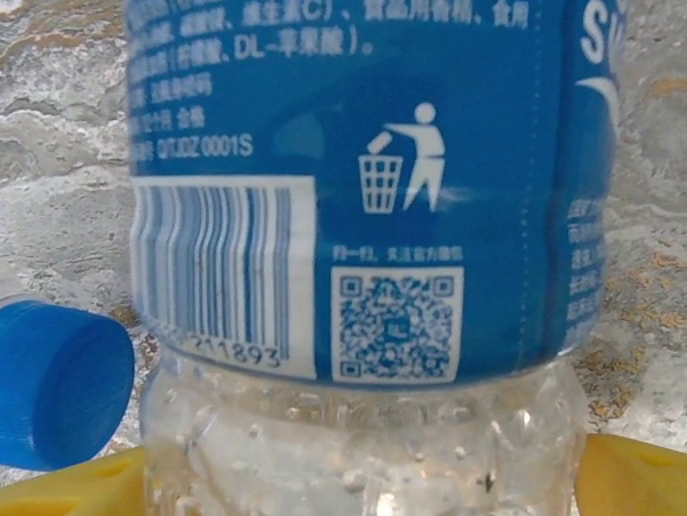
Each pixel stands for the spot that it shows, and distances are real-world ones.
As the crow flies, the spot at pixel (443, 403) to the spot at pixel (102, 500) is 48 millimetres.
As the crow flies, the spot at pixel (343, 203) to the spot at pixel (400, 303) is 12 millimetres.
As the crow flies, the spot at pixel (454, 388) to the spot at pixel (59, 222) is 109 millimetres.
